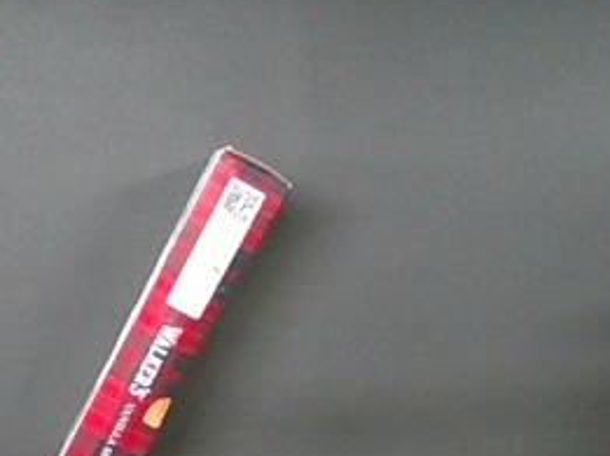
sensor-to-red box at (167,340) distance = 46.4cm.
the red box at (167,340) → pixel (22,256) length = 12.4cm.
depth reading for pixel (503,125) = 56.6cm.
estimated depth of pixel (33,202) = 53.0cm.
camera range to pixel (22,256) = 52.9cm.
